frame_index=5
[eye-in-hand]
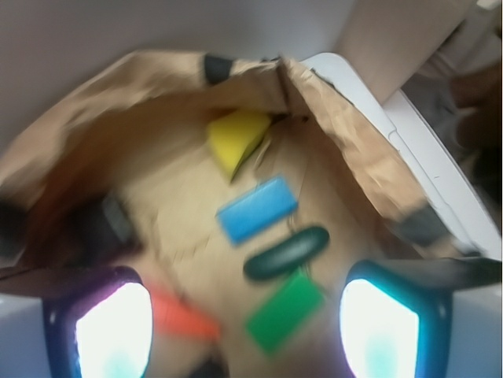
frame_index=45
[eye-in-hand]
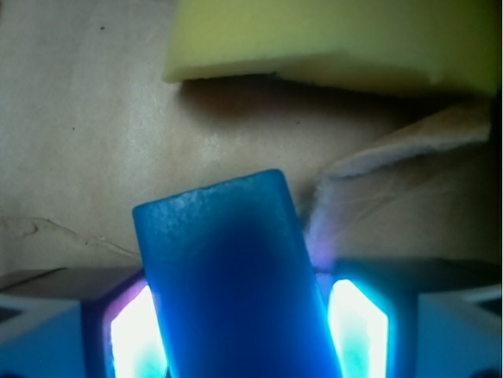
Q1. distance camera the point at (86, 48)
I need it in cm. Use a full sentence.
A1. In camera coordinates, the point at (86, 48) has a depth of 6.2 centimeters.

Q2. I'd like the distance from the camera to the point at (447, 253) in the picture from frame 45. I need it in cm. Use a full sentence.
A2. The distance from the camera to the point at (447, 253) in the picture from frame 45 comes out to 6.5 centimeters.

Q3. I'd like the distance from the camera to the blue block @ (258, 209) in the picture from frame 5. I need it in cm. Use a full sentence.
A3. The depth of the blue block @ (258, 209) in the picture from frame 5 is 19.6 centimeters.

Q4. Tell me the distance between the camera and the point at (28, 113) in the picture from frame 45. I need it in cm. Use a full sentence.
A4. Seen from the camera, the point at (28, 113) in the picture from frame 45 lies at a depth of 6.3 centimeters.

